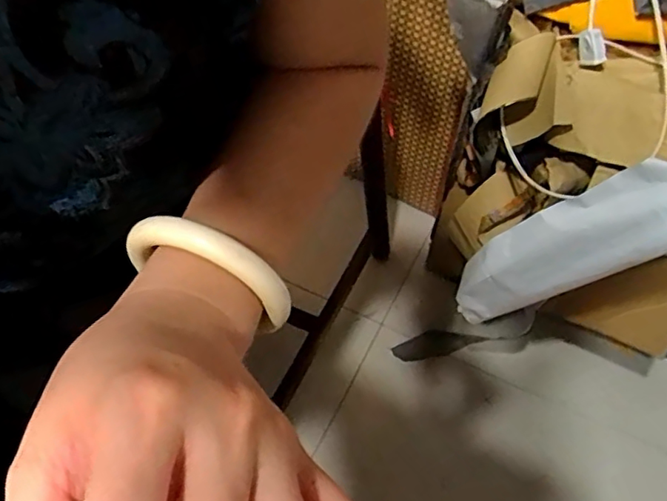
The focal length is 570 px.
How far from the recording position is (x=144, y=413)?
14.4 centimetres

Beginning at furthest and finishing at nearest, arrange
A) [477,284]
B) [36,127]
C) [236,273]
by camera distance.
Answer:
1. [477,284]
2. [236,273]
3. [36,127]

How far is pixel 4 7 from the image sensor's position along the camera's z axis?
0.17 m

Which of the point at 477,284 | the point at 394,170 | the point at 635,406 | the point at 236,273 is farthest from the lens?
the point at 394,170

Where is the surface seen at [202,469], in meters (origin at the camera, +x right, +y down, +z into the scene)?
(-0.034, 0.057, 0.150)

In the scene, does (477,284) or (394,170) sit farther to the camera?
(394,170)

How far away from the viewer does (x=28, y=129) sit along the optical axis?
19.8 centimetres

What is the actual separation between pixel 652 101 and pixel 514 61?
0.551 ft

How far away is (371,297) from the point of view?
3.536ft

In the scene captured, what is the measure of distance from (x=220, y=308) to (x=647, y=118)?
1.998 feet

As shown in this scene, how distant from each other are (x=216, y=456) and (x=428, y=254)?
0.93 m

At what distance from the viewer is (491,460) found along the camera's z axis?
0.92 metres

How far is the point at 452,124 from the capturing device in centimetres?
96.5

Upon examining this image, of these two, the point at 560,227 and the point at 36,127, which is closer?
the point at 36,127

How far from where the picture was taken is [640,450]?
899mm

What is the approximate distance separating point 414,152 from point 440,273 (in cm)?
24.1

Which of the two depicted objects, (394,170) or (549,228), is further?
(394,170)

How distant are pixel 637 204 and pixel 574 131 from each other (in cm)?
12.2

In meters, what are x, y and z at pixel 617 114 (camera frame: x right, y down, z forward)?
(0.349, -0.167, 0.691)

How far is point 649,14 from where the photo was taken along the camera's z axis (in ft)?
2.19

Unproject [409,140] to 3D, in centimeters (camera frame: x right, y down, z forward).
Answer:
(14.7, -21.1, 108.7)

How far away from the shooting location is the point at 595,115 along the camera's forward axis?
68.0 centimetres

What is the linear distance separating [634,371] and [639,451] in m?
0.14
